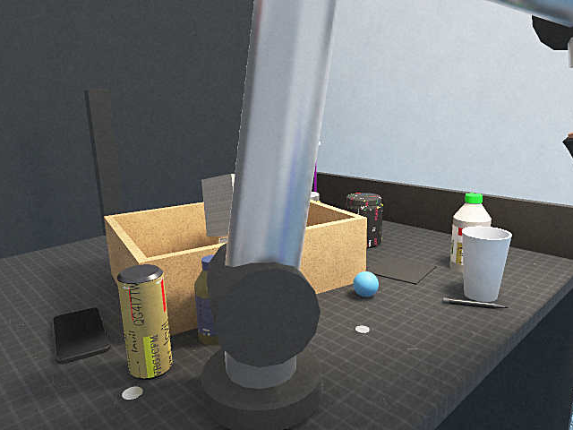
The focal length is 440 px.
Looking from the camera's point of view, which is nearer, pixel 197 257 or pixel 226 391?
pixel 226 391

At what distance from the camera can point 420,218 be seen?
3.777 ft

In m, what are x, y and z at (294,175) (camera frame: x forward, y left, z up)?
(0.417, -0.007, 0.038)

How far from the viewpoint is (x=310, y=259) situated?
2.441 ft

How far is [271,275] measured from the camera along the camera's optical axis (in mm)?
417

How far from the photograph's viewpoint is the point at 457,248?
33.12 inches

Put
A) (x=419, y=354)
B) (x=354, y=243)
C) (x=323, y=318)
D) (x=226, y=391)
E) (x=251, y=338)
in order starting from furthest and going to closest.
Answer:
1. (x=354, y=243)
2. (x=323, y=318)
3. (x=419, y=354)
4. (x=226, y=391)
5. (x=251, y=338)

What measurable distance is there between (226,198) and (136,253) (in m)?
0.17

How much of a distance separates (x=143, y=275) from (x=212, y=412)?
17.2 cm

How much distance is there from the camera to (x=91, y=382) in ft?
1.76

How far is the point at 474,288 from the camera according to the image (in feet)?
2.37

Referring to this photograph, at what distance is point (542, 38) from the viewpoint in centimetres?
55.4

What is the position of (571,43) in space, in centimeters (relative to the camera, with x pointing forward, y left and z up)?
(52.0, -33.5, 20.2)

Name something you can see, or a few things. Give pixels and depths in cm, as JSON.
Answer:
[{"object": "cup", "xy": [483, 261], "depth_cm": 70.0}, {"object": "phone", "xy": [79, 335], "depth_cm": 63.2}, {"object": "pen", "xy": [472, 304], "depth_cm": 70.3}, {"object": "can", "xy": [145, 321], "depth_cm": 51.8}]

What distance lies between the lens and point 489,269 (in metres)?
0.70

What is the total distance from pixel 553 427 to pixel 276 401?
2.913 ft

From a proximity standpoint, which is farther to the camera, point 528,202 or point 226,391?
point 528,202

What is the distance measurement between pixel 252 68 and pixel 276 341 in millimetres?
263
